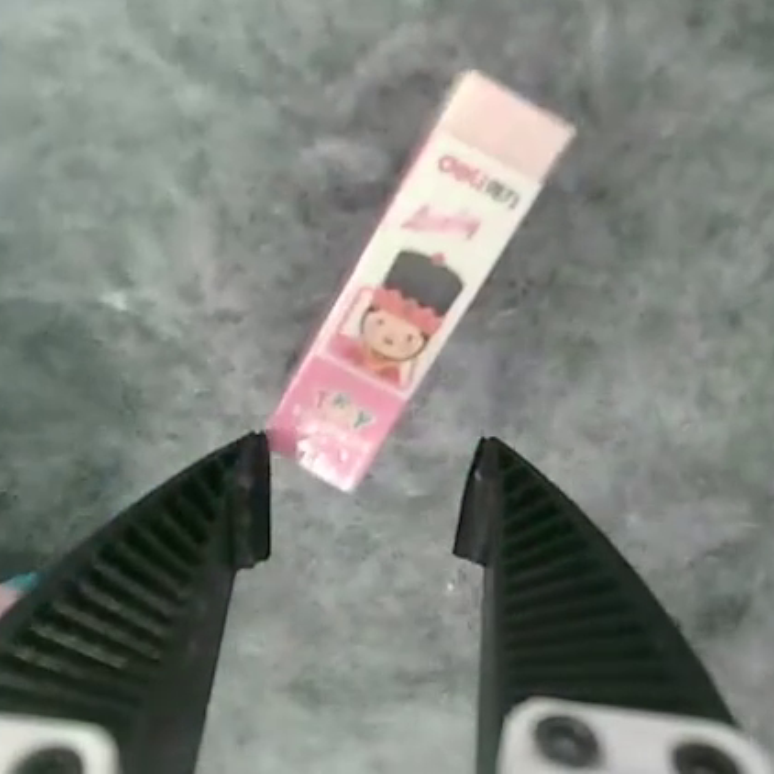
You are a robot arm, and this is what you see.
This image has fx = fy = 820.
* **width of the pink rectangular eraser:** 1.6 cm
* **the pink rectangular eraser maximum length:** 5.8 cm
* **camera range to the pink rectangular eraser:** 10.5 cm
